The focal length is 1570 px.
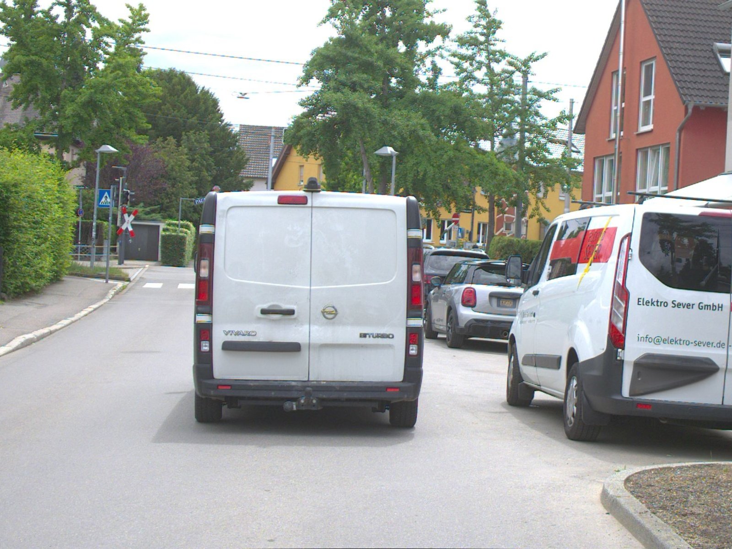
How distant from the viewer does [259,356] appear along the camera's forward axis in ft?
39.1

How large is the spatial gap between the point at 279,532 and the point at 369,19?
38936 millimetres

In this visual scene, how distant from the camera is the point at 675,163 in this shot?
44796 millimetres

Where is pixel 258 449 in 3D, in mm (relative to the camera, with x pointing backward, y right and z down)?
(-11441, -786, 1269)

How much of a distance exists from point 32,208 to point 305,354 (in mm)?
23049

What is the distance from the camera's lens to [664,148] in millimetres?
45734

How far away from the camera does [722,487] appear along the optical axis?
32.0 feet

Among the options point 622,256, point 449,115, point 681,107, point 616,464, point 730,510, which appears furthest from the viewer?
point 449,115

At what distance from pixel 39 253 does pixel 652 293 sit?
24.5 metres

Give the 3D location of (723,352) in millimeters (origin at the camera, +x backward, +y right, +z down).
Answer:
(-11948, 2725, 596)

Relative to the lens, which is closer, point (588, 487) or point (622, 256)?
point (588, 487)

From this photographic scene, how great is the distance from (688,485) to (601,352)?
2798mm

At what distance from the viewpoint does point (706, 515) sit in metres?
8.54

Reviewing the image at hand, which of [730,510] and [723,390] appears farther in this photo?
[723,390]

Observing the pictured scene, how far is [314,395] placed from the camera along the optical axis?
11.9 meters

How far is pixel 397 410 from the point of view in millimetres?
12575

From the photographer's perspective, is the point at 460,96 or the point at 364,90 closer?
the point at 364,90

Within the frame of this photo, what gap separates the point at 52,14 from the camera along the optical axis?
5540 centimetres

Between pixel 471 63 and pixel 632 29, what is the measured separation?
45.0 feet

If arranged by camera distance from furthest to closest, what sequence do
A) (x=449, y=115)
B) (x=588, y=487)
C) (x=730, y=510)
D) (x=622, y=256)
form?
(x=449, y=115) → (x=622, y=256) → (x=588, y=487) → (x=730, y=510)

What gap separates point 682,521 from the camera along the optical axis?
826 cm

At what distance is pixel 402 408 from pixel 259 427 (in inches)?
51.3

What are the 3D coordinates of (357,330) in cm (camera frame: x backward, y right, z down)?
(-1200, -7, 42)
